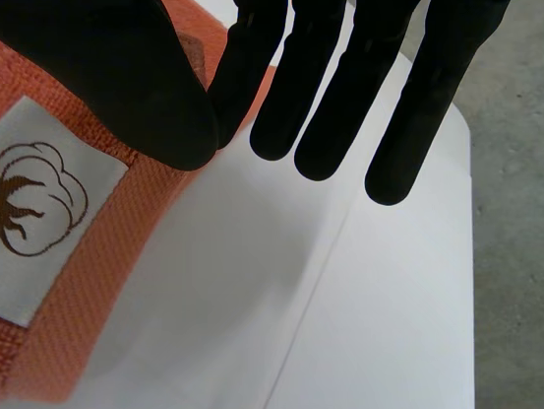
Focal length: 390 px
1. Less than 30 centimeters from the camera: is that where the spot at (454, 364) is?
Yes
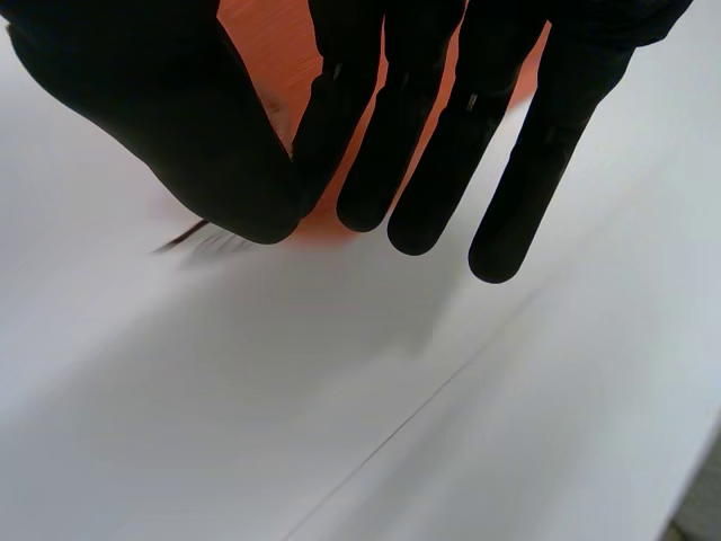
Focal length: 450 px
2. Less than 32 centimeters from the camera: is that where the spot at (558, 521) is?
Yes
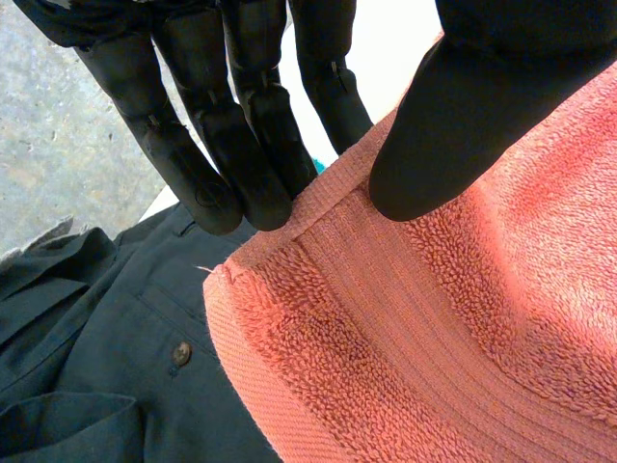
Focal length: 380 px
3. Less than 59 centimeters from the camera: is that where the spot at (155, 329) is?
Yes
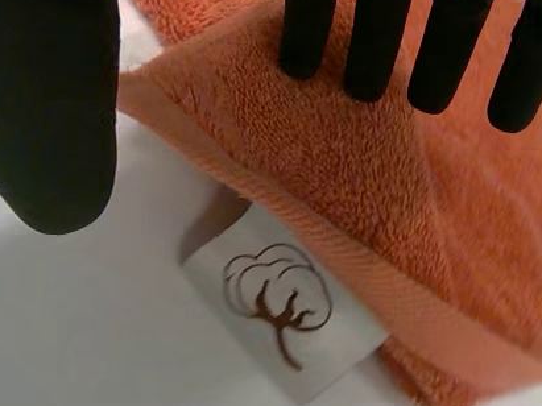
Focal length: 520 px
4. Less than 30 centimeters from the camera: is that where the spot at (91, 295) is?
Yes
